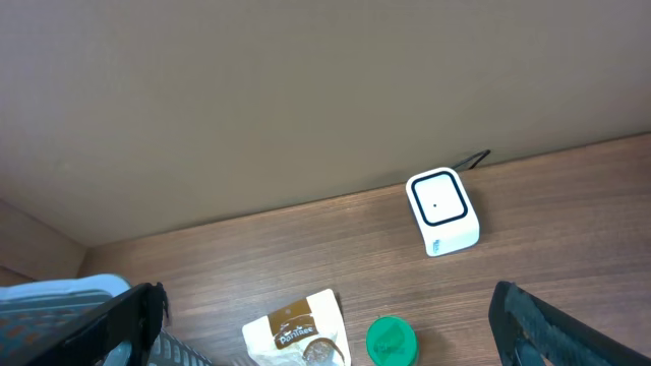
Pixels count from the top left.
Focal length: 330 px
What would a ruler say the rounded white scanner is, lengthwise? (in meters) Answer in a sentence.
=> I'd guess 0.135 meters.
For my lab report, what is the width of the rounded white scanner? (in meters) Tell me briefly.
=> About 0.089 meters, judging by the image.
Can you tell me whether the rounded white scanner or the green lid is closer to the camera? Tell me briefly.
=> The green lid, I think.
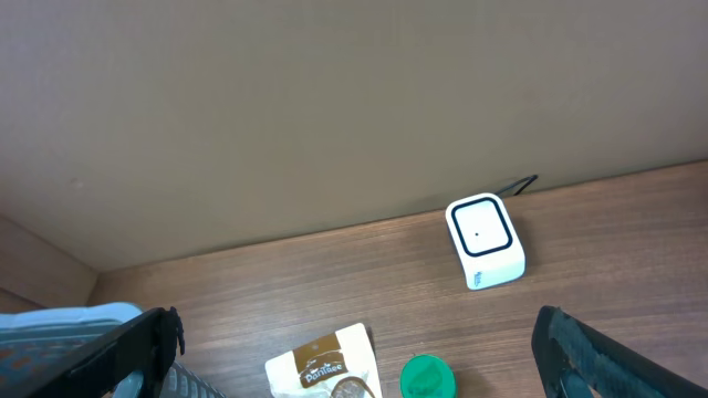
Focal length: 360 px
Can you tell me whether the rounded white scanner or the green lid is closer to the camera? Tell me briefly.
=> The green lid, I think.
